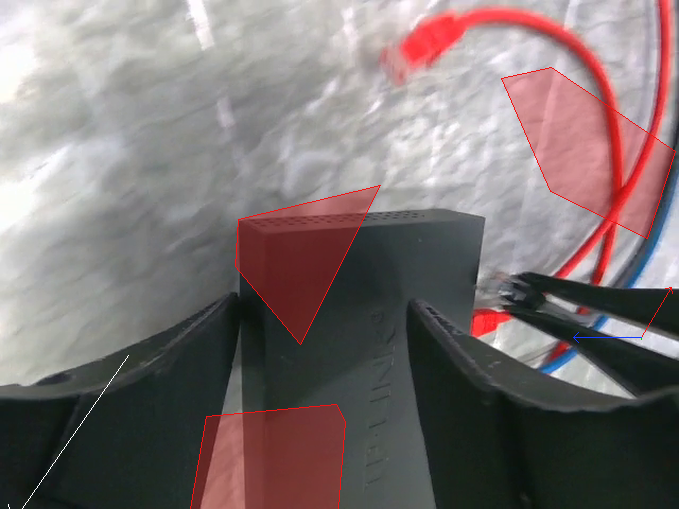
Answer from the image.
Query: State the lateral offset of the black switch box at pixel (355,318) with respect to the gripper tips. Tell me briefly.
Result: Roughly 1.2 centimetres right for the black switch box at pixel (355,318).
